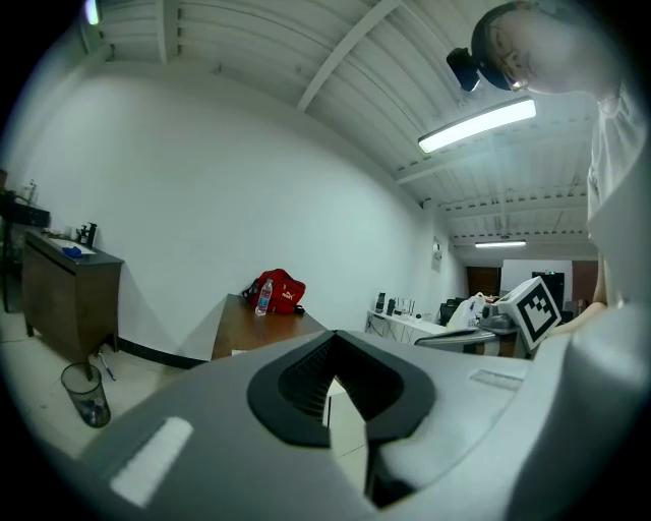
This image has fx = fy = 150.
[INFO] farthest of pixel (x=410, y=271) and pixel (x=425, y=162): pixel (x=410, y=271)
[INFO] real distance pixel (x=468, y=215) to pixel (x=216, y=172): 3.8 m
[INFO] straight-line distance pixel (x=410, y=271) to pixel (x=419, y=174): 1.5 m
[INFO] pixel (x=330, y=167) z distance from camera: 1.5 m
[INFO] pixel (x=468, y=215) camera distance: 2.3 m
[INFO] pixel (x=419, y=174) distance from lens: 1.8 m
[INFO] distance from pixel (x=425, y=162) to pixel (x=330, y=167): 1.4 m
[INFO] camera range to pixel (x=216, y=172): 0.9 m
